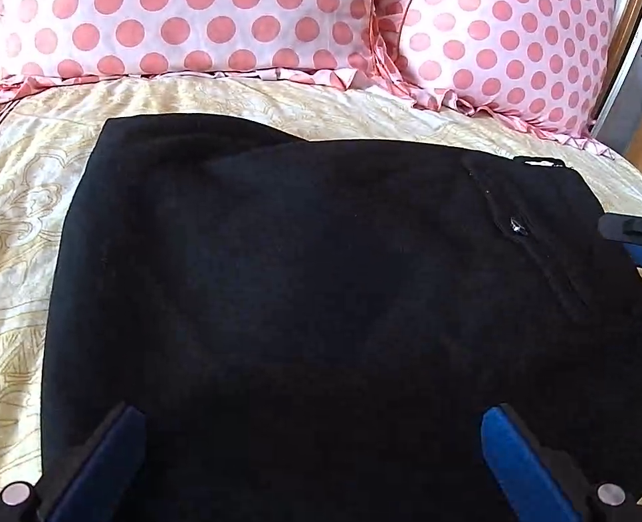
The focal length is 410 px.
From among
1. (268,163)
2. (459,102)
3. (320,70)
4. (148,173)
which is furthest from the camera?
(459,102)

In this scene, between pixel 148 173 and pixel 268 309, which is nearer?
pixel 268 309

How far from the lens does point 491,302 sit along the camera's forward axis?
0.544 ft

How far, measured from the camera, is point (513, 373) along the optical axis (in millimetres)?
144

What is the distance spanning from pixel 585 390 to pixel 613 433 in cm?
2.5

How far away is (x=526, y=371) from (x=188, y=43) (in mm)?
389

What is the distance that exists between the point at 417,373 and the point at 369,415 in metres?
0.03

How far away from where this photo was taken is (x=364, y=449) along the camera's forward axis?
4.47 inches

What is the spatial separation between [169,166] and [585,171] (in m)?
0.52

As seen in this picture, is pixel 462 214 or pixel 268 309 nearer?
pixel 268 309

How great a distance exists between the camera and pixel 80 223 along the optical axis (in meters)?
0.15

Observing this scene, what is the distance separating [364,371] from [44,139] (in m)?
0.27

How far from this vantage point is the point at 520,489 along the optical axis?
0.260 ft

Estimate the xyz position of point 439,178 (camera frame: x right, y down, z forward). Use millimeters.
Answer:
(67, -48, 224)

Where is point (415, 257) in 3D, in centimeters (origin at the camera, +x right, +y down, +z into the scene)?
(4.1, -0.2, 17.4)

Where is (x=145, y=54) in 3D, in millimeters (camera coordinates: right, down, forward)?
(-169, -205, 337)

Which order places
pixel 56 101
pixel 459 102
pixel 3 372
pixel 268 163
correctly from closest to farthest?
pixel 3 372 → pixel 268 163 → pixel 56 101 → pixel 459 102

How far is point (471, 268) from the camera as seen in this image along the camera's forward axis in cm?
17.7

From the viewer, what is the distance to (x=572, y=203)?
0.25 m

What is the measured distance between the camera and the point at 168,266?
0.481ft

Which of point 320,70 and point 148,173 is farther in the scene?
point 320,70

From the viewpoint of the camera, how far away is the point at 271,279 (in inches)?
5.95

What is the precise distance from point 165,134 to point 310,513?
0.19m
